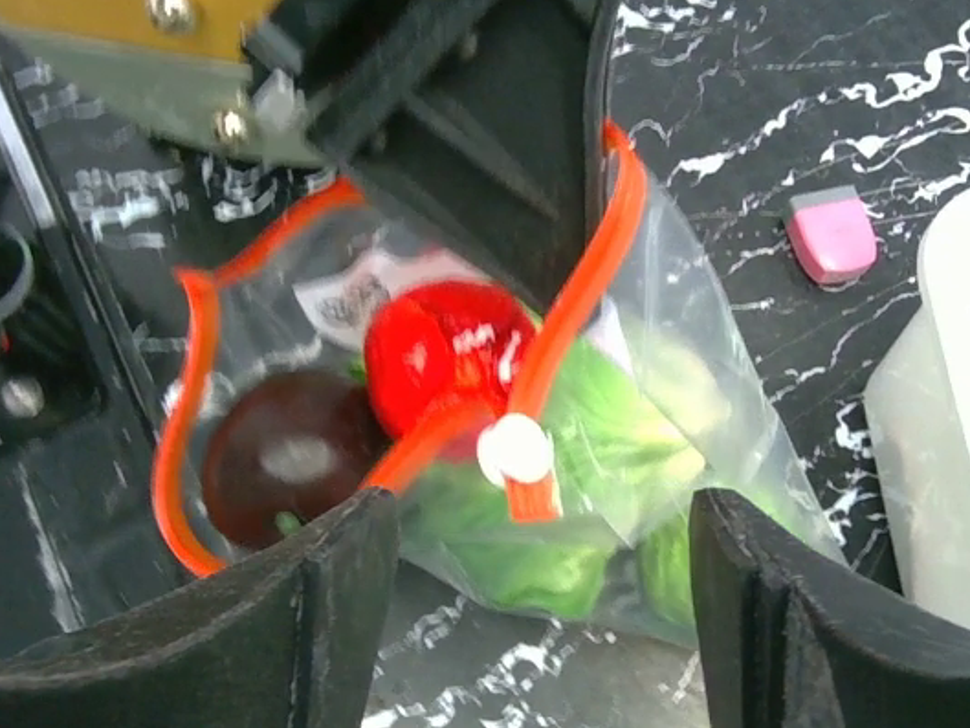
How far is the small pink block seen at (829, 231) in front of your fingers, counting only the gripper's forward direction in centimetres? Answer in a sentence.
The axial distance from the jaws to the small pink block seen at (829, 231) is 28.6 centimetres.

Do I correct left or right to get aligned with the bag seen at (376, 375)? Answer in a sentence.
To grasp the bag seen at (376, 375), the jaws have to slide left.

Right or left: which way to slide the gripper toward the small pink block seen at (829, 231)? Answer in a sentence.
In this image, the small pink block seen at (829, 231) sits on the gripper's right.

